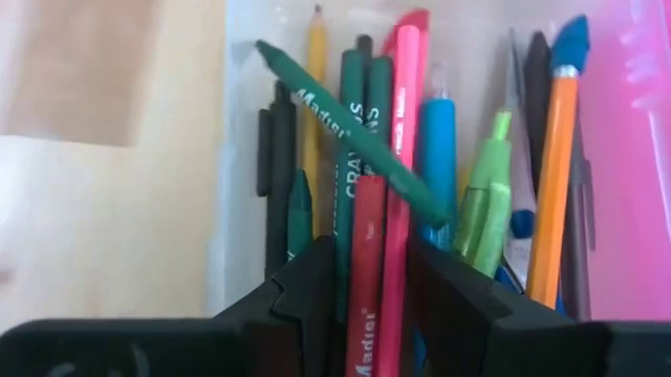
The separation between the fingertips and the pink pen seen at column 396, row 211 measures 0.6 inches.
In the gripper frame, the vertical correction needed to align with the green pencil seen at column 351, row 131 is 1.5 inches up.
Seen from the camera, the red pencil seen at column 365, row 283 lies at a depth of 3.9 inches.
